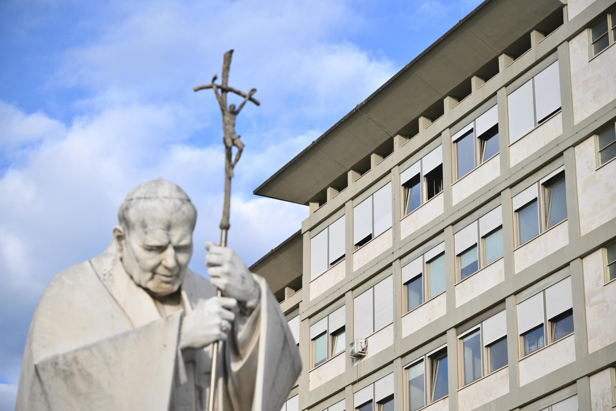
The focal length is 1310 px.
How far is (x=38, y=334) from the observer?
8.62 meters

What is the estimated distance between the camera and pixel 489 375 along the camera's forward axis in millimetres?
40281

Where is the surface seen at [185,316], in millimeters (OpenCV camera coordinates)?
(-804, 727, 8586)

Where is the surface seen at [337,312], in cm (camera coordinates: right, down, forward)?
(112, 407, 4962)

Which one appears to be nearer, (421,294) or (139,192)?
(139,192)

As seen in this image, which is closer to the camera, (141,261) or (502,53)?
(141,261)

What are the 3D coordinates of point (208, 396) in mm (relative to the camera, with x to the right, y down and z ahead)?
(-671, 1281, 8758)

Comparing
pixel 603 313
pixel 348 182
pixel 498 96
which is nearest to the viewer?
pixel 603 313

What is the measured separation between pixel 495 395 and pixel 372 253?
10.2 m

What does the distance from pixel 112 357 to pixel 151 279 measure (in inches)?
28.2

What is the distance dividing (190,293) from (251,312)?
25.6 inches

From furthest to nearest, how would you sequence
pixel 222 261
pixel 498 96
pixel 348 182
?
pixel 348 182 > pixel 498 96 > pixel 222 261

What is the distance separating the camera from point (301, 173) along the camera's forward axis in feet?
170

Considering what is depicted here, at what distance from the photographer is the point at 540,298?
3884cm

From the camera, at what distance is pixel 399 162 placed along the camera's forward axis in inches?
1879

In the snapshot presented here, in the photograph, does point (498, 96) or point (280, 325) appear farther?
point (498, 96)

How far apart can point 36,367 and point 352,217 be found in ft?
138

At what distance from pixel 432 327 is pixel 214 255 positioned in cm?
3571

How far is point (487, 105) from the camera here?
144 ft

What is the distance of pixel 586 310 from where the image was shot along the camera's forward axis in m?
36.9

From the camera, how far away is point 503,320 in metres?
40.2

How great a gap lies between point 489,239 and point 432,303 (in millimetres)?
3352

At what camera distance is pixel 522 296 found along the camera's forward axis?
130 feet
